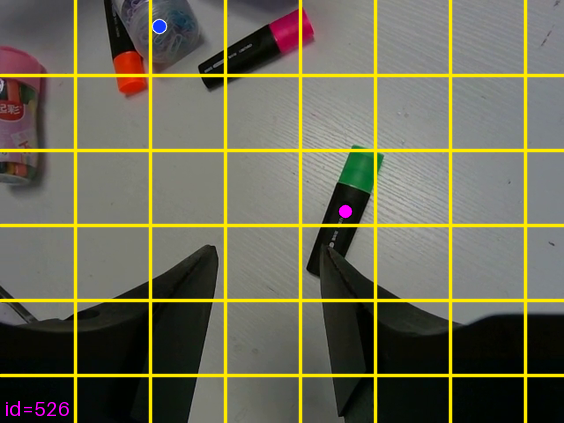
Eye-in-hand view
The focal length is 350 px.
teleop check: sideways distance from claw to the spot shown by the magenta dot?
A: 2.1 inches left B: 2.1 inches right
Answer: B: 2.1 inches right
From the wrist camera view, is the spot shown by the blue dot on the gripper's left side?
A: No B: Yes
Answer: B: Yes
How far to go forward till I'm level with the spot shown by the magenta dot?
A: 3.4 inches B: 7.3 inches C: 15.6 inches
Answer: A: 3.4 inches
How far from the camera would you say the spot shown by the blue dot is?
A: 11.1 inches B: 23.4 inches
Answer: A: 11.1 inches
